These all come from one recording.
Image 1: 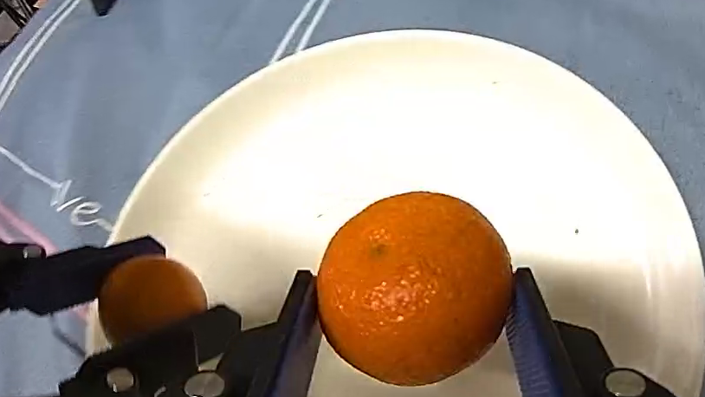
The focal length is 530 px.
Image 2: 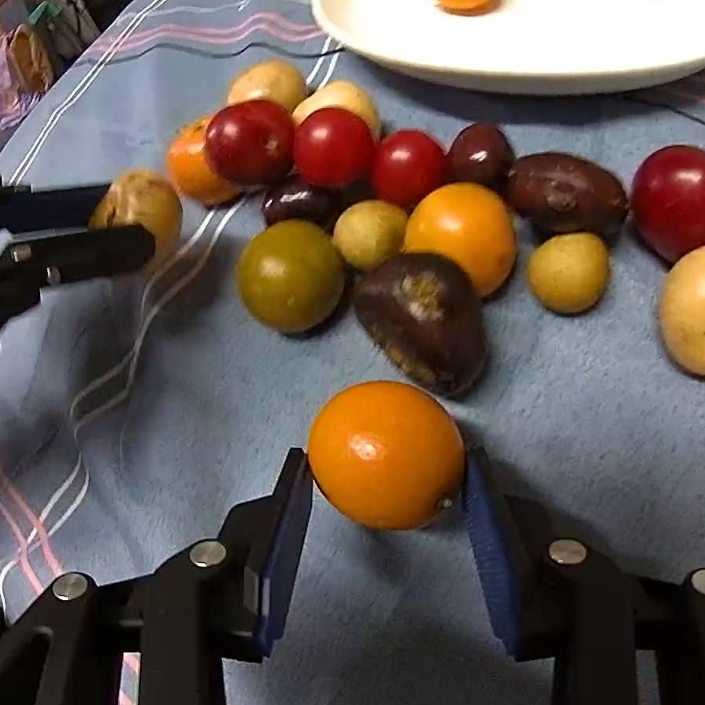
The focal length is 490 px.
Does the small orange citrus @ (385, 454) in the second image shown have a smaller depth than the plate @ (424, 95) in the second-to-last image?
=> Yes.
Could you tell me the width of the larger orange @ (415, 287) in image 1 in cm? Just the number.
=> 4
